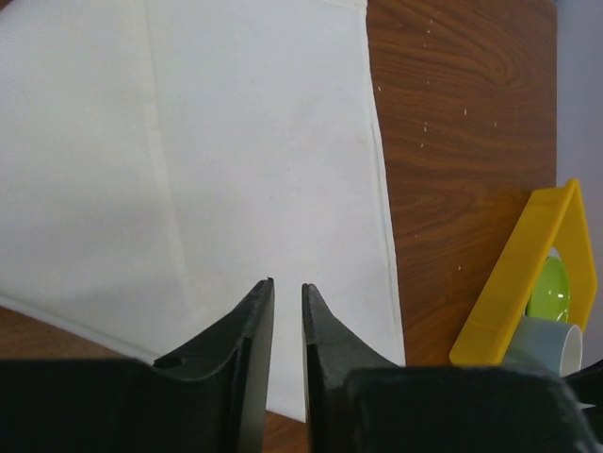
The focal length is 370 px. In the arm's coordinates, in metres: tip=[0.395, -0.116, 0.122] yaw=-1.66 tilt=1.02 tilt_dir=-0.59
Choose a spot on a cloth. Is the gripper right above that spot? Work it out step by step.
Cloth: pixel (191, 153)
Spot straight below the gripper: (187, 267)
Error right in the picture ≈ 0.002 m
Error up in the picture ≈ 0.072 m
Picture right, in the arm's axes = (cos(yaw), sin(yaw)) = (cos(-1.66), sin(-1.66)) = (-0.089, -0.996)
Picture up, in the arm's axes = (-sin(yaw), cos(yaw)) = (0.996, -0.089)
Move = error right · picture right + error up · picture up = 0.002 · (-0.089, -0.996) + 0.072 · (0.996, -0.089) = (0.072, -0.008) m
New position = tip + move = (0.395, -0.116) + (0.072, -0.008) = (0.467, -0.124) m
Length of the move = √(0.072² + (-0.008)²) = 0.072 m
Lined up (within 0.02 m)? 0.072 ≥ 0.02, so no
